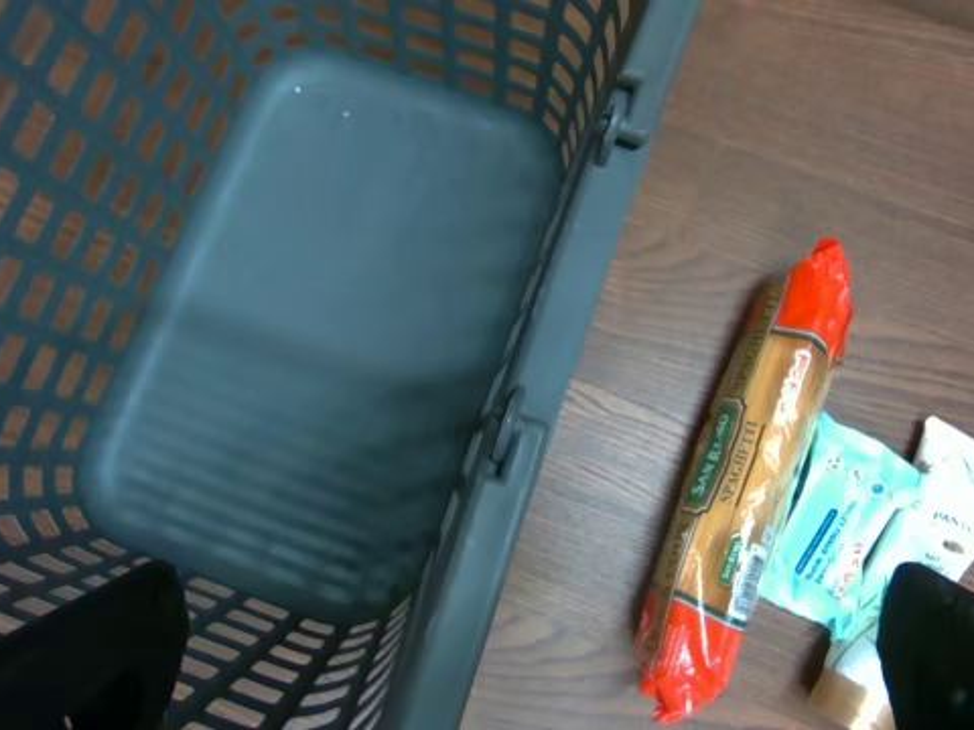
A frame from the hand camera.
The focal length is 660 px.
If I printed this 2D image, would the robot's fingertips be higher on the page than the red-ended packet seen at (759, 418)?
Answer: nope
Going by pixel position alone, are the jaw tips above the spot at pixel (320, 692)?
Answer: yep
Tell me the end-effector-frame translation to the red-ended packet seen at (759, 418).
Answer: 149 mm right; 138 mm down; 285 mm forward
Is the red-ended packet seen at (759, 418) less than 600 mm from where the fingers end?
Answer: yep
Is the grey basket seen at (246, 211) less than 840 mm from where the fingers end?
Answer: yep
